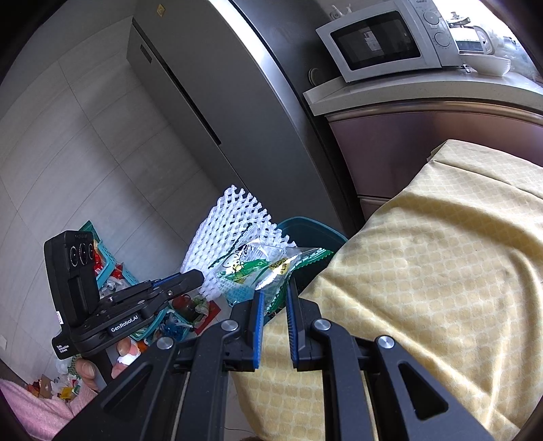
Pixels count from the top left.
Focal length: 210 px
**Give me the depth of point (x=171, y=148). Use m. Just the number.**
1.168

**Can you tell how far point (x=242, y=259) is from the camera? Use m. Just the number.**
0.144

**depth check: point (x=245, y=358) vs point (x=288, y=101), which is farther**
point (x=288, y=101)

